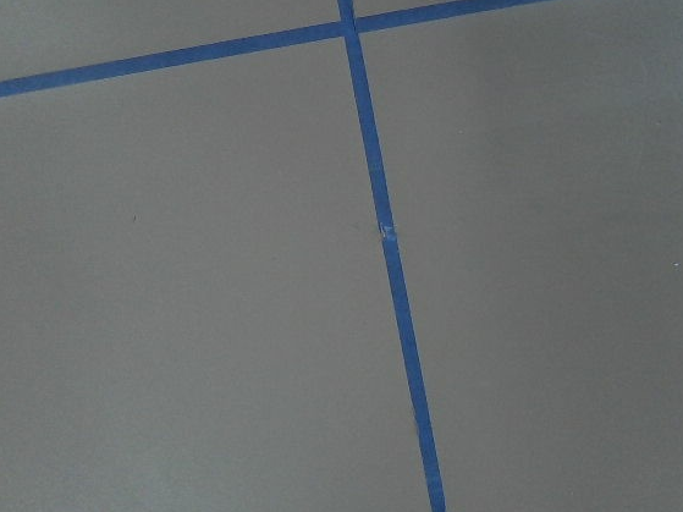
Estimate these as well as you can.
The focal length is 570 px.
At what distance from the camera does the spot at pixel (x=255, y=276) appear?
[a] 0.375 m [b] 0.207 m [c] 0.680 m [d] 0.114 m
[a] 0.375 m
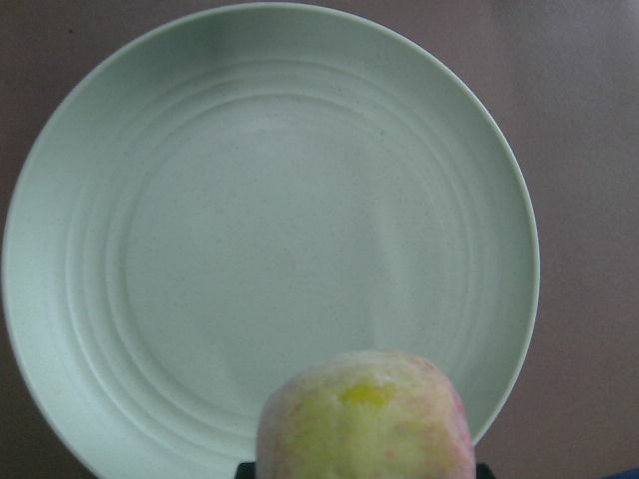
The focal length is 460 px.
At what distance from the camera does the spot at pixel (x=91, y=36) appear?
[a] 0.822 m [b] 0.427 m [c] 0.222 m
[c] 0.222 m
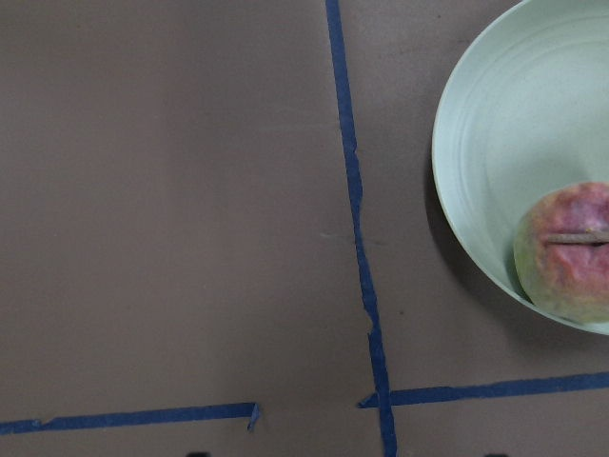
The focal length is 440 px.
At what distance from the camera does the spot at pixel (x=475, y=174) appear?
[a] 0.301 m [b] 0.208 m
[a] 0.301 m
